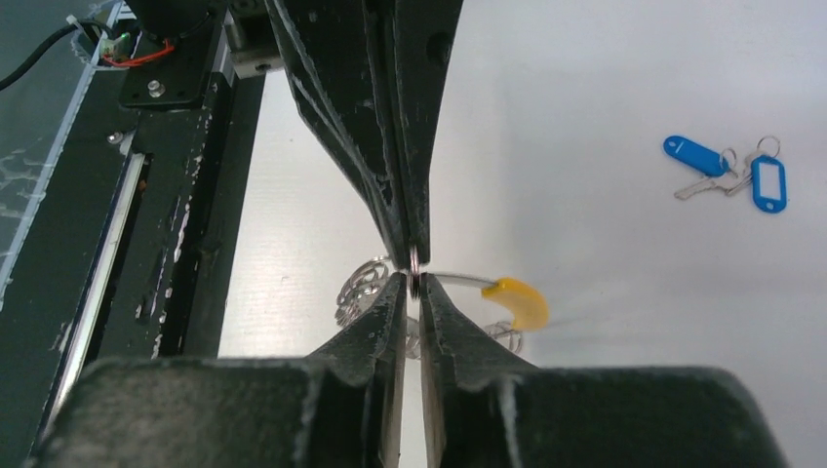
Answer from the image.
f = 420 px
remaining gripper advance to the blue key tag @ (767, 168)? about 15.3 cm
left or right of the jaws: the blue key tag @ (767, 168) right
